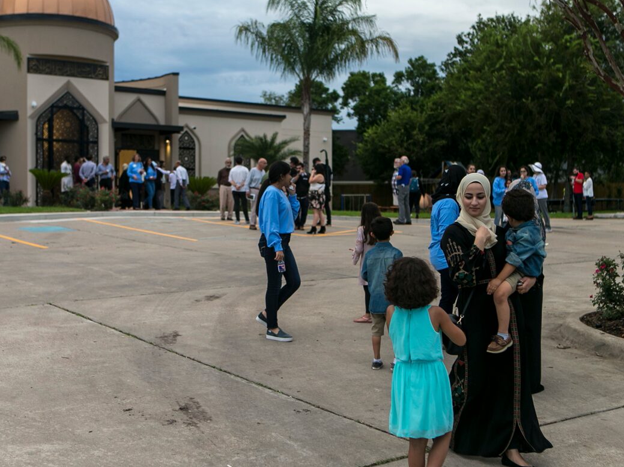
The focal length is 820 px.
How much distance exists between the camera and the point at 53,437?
4.91 m

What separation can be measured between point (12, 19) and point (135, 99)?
238 inches

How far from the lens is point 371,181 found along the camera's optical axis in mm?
53522

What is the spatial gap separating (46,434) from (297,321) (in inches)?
163

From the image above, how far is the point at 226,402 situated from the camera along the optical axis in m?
5.78

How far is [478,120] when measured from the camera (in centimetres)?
3787

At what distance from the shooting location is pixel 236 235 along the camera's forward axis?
17.2 metres

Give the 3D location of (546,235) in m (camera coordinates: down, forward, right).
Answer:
(0.04, 18.67, 5.26)

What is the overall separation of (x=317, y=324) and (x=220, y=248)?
6666 millimetres

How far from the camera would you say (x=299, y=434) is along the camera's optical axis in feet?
16.9

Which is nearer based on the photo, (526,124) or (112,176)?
(112,176)

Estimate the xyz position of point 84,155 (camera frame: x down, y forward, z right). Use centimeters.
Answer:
(-296, 3088, -862)

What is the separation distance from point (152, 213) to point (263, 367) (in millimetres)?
16677

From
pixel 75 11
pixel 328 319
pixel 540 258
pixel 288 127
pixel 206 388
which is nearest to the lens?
pixel 540 258

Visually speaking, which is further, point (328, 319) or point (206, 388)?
point (328, 319)

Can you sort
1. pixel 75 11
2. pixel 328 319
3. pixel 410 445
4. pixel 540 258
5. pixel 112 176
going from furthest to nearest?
pixel 75 11 → pixel 112 176 → pixel 328 319 → pixel 540 258 → pixel 410 445

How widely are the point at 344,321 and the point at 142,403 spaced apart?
351 centimetres

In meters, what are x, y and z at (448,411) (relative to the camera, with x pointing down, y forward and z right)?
(0.90, 4.15, 0.68)

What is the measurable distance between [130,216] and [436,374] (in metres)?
18.7

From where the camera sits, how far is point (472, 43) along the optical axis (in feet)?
194

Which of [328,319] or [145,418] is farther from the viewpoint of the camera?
[328,319]

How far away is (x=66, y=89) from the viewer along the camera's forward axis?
30.2 meters

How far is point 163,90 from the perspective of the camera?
115ft
